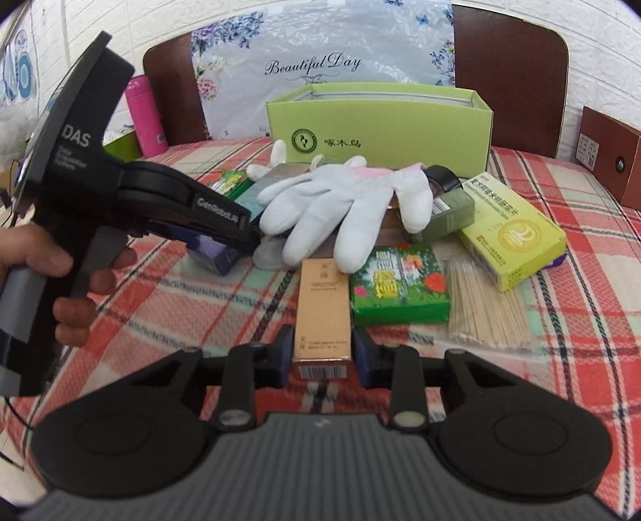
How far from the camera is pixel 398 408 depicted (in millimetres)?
61

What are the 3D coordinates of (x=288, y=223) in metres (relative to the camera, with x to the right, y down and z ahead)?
(-0.024, -0.027, 0.219)

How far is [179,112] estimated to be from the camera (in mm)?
553

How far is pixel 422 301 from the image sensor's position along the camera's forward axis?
0.171 m

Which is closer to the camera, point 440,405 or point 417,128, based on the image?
point 440,405

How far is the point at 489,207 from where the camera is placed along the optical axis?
22.2cm

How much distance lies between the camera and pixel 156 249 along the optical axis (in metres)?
0.276

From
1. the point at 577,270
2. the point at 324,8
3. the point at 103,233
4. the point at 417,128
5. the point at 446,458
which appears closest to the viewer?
the point at 446,458

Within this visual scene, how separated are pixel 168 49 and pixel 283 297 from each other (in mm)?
622

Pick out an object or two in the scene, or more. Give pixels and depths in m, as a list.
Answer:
- tan carton (323, 309): 0.150 m
- white glove (329, 204): 0.220 m
- checked tabletop (561, 281): 0.192 m
- open green box (377, 120): 0.316 m

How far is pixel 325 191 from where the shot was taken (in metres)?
0.231

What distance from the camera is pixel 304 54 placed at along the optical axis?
0.424 m

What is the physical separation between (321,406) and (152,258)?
220 millimetres

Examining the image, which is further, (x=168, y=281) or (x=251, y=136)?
(x=251, y=136)

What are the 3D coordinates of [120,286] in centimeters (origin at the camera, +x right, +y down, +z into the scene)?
(-18.9, 2.5, 23.3)

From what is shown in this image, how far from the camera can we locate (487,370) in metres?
0.075

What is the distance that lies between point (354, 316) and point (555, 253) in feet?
0.522

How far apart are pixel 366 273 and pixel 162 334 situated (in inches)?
5.91
